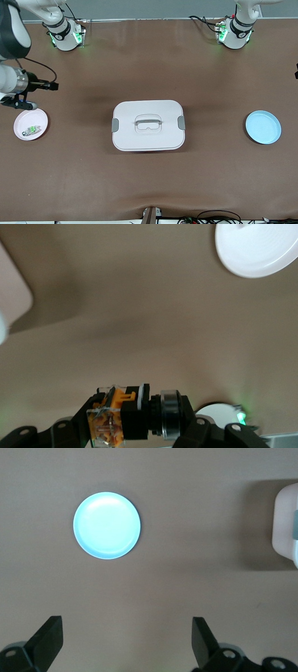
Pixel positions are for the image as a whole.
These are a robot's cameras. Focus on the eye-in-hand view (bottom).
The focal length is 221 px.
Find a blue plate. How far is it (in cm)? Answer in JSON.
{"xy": [106, 526], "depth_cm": 61.9}
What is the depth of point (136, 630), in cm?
68.2
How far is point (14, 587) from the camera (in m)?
0.664
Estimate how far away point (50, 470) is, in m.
0.602
